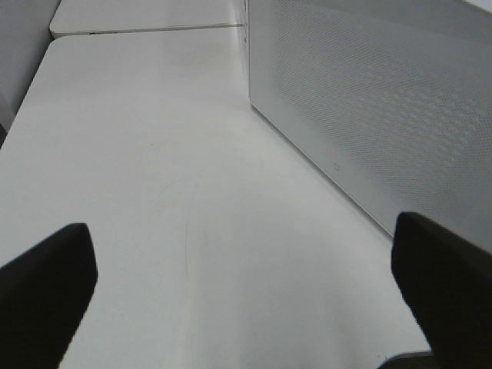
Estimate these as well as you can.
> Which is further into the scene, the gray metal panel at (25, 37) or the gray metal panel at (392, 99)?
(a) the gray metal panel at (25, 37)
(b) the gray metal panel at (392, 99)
(a) the gray metal panel at (25, 37)
